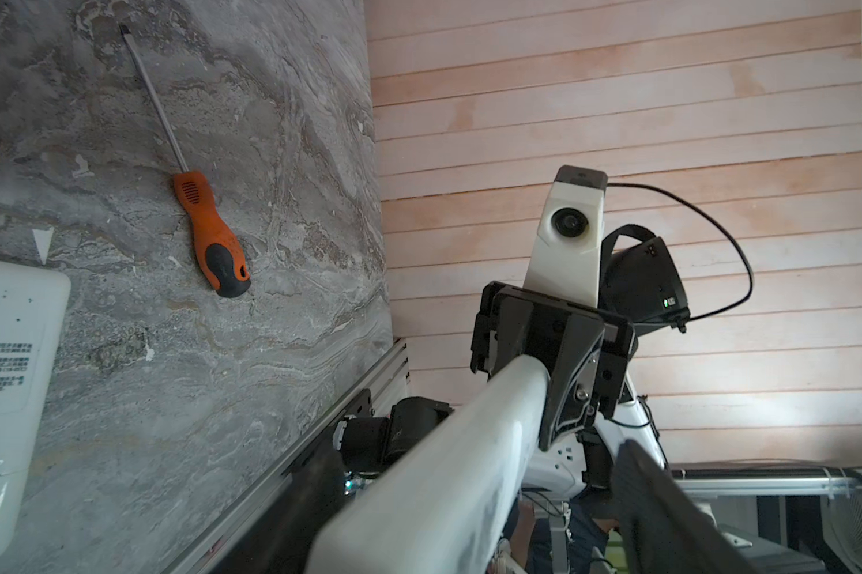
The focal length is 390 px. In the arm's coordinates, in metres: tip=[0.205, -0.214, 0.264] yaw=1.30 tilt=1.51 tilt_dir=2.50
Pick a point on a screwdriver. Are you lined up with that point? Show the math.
Screwdriver: pixel (211, 233)
Going straight down, the gripper lands: left of the picture
Error right in the picture ~ 0.086 m
Error up in the picture ~ 0.191 m
Picture right, in the arm's axes = (cos(yaw), sin(yaw)) = (cos(1.30), sin(1.30)) = (0.267, 0.964)
Picture up, in the arm's axes = (-sin(yaw), cos(yaw)) = (-0.964, 0.267)
Move = error right * picture right + error up * picture up = 0.086 * (0.267, 0.964) + 0.191 * (-0.964, 0.267) = (-0.161, 0.134) m
New position = tip + move = (0.205, -0.214) + (-0.161, 0.134) = (0.044, -0.080) m
Distance to move = sqrt((-0.161)**2 + 0.134**2) = 0.209 m
Lined up (within 0.02 m)? 0.209 >= 0.02, so no
